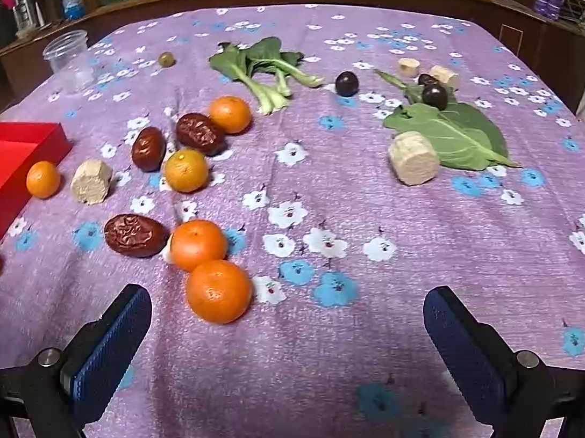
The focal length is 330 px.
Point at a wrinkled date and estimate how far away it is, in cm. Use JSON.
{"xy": [132, 234], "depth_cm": 19.2}
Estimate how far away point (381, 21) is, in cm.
56.1
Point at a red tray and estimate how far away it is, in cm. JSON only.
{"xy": [6, 159], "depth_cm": 29.7}
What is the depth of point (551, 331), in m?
0.14
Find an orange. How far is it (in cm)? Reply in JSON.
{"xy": [218, 285], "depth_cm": 16.0}
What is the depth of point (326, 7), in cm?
62.8
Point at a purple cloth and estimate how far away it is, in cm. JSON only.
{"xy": [320, 406], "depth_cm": 13.4}
